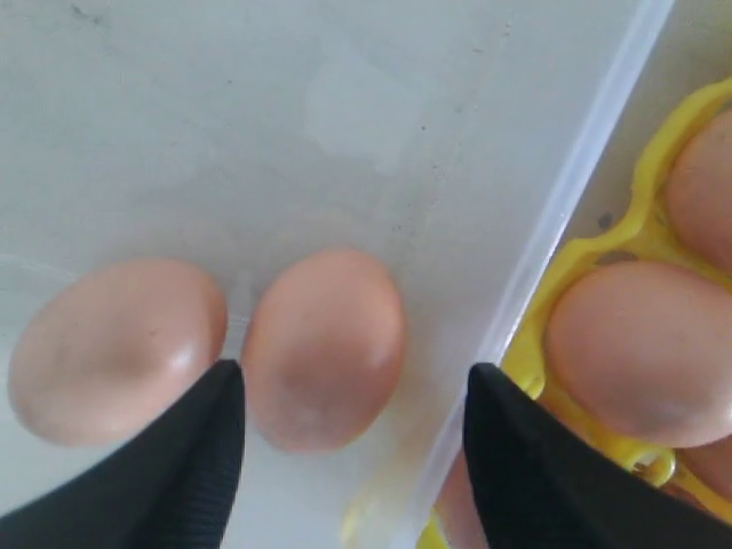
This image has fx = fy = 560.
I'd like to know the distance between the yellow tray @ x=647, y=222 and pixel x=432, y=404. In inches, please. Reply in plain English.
From the yellow tray @ x=647, y=222 to pixel x=432, y=404 it is 3.2 inches.

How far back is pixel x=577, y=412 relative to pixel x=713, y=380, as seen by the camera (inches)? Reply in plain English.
Relative to the camera, pixel x=577, y=412 is deeper than pixel x=713, y=380 by 1.2 inches.

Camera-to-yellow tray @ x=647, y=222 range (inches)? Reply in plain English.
The camera sees the yellow tray @ x=647, y=222 at a depth of 5.5 inches.

